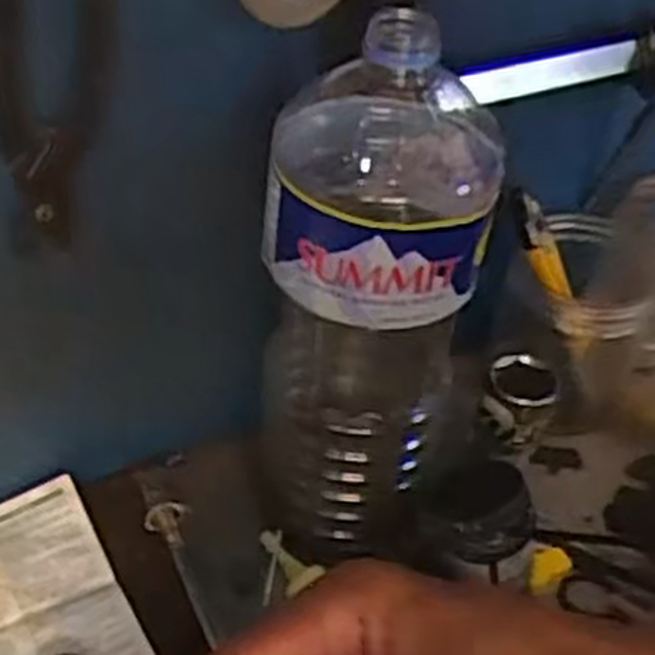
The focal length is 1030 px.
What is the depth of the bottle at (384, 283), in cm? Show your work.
Endpoints: (402, 7), (352, 555)
Physical size ≈ 28.1 cm
Size in pixels = √((402 - 352)² + (555 - 7)²) = 550 px
Distance = focal length · physical size / size in pixels = 1030 · 28.1 / 550 = 52.6 cm
